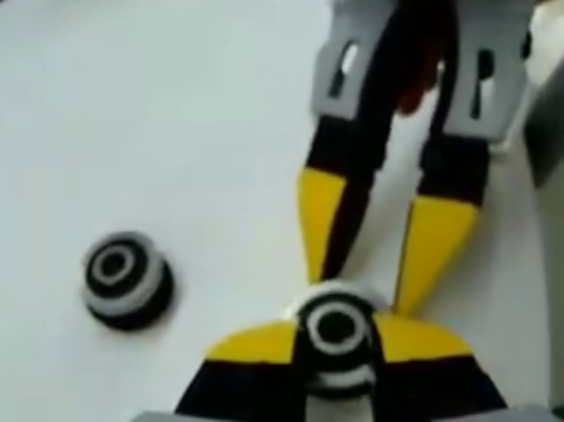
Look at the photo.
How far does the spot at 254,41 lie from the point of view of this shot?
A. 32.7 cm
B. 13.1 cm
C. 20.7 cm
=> A.
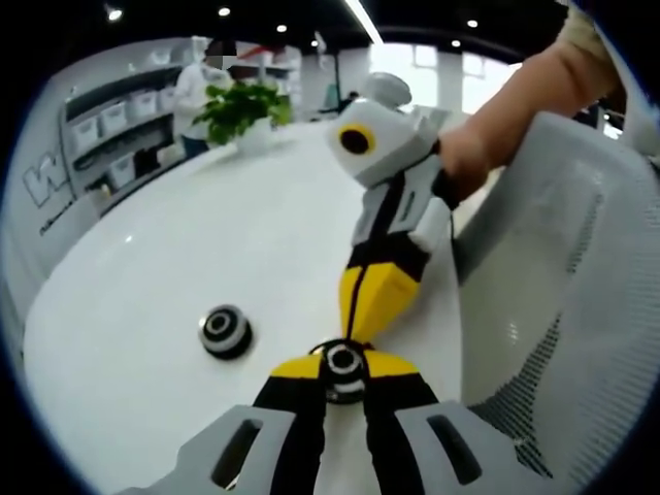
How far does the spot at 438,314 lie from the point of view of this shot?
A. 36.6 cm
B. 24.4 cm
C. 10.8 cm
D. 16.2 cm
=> D.
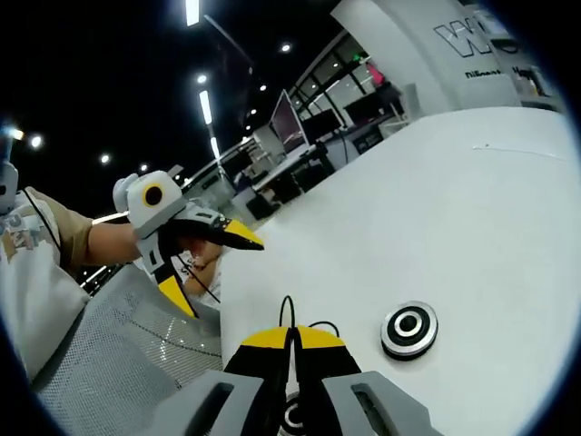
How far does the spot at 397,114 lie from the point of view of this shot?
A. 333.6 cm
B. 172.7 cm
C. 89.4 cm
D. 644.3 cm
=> B.
